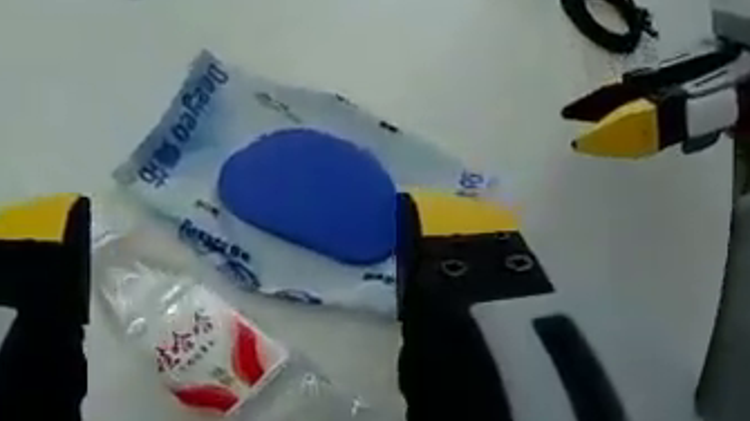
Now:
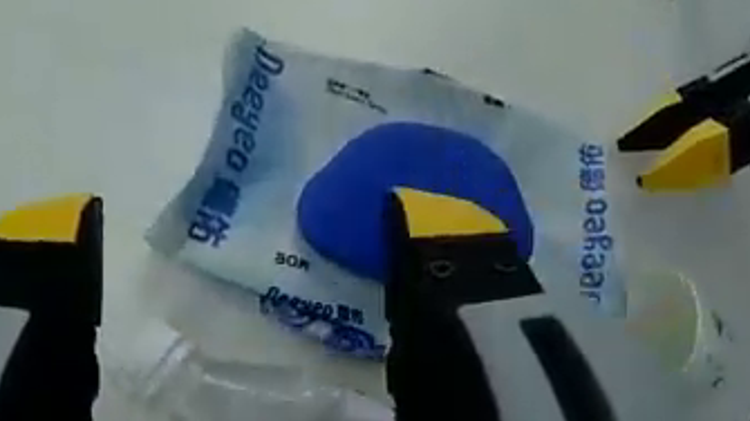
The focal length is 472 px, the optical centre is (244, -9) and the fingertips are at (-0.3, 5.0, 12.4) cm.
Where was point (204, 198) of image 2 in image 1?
[154, 152]
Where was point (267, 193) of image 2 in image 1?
[199, 160]
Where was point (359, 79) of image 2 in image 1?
[282, 96]
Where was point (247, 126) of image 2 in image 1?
[192, 112]
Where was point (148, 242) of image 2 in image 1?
[112, 177]
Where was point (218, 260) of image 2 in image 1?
[155, 196]
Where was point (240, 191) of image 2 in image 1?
[180, 154]
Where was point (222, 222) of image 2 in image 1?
[164, 173]
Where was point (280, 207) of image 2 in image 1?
[207, 170]
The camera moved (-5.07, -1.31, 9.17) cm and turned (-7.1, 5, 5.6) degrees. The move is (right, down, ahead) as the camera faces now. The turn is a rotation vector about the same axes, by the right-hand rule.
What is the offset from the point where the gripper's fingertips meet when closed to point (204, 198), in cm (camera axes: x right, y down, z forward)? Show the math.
Match in image 1: (154, 152)
Lens distortion: significant, but it mostly cancels in the depth
With the camera's turn undone = (154, 152) rotated by (7.1, -5, -5.6) degrees = (128, 101)
Parallax in y = 101 - 198 = -97 px
Pixels from centre = 101 - (-9) = 110 px
Depth = (focal length * move down - pixels from centre * move ahead) / parallax = (472 * (-1.31) - 110 * 9.17) / (-97) = (-618.32 - 1008.7) / (-97) = -1627.02 / (-97) = 16.8 cm
Right of the camera: about -1.5 cm
Down from the camera: about 7.9 cm
From the fingertips = (right, down, depth) - fingertips = (-1.5, 7.9, 16.8) - (-0.3, 5.0, 12.4) = (-1.2, 2.9, 4.4) cm
Between the fingers? no
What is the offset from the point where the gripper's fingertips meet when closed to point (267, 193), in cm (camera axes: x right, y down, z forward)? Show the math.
Match in image 1: (199, 160)
Lens distortion: small
With the camera's turn undone = (199, 160) rotated by (7.1, -5, -5.6) degrees = (173, 103)
Parallax in x = 173 - 267 = -94 px
Pixels from centre = 173 - 244 = -71 px
Depth = (focal length * move right - pixels from centre * move ahead) / parallax = (472 * (-5.07) - (-71) * 9.17) / (-94) = (-2393.04 - (-651.07)) / (-94) = -1741.97 / (-94) = 18.5 cm
Right of the camera: about 1.0 cm
Down from the camera: about 8.5 cm
From the fingertips = (right, down, depth) - fingertips = (1.0, 8.5, 18.5) - (-0.3, 5.0, 12.4) = (1.3, 3.5, 6.1) cm
Between the fingers? no
